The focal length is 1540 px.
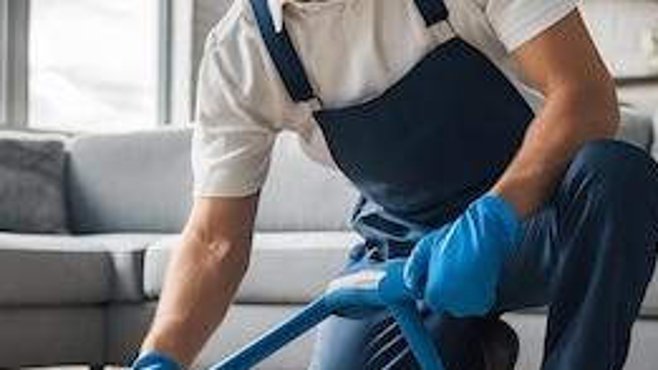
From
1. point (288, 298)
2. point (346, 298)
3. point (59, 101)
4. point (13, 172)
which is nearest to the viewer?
point (346, 298)

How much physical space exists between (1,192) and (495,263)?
102 inches

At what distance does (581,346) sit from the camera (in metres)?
1.80

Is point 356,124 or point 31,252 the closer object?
point 356,124

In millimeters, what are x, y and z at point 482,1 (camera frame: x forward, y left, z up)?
(1881, -186, 223)

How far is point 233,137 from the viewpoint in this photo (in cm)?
194

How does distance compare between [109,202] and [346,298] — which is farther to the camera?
[109,202]

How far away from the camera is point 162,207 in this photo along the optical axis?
4.14m

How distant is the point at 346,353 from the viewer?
1.97m

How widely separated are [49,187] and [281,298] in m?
1.20

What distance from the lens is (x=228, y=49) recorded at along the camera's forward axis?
1950 millimetres

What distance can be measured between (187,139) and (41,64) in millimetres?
1473

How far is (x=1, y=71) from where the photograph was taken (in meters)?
5.22

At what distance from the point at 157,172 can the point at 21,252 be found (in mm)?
890

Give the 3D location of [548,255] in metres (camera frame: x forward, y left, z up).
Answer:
(1.92, -0.27, -0.09)

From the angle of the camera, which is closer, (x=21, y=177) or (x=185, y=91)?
(x=21, y=177)

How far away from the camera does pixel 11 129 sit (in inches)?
202

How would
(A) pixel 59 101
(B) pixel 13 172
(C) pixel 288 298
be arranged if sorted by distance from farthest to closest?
(A) pixel 59 101 > (B) pixel 13 172 > (C) pixel 288 298

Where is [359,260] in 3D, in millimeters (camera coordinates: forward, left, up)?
(2167, -42, -106)

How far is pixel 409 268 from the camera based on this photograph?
5.41ft

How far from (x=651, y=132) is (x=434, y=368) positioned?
1894mm

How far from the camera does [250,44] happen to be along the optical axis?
76.5 inches

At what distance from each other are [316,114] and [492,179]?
0.81ft
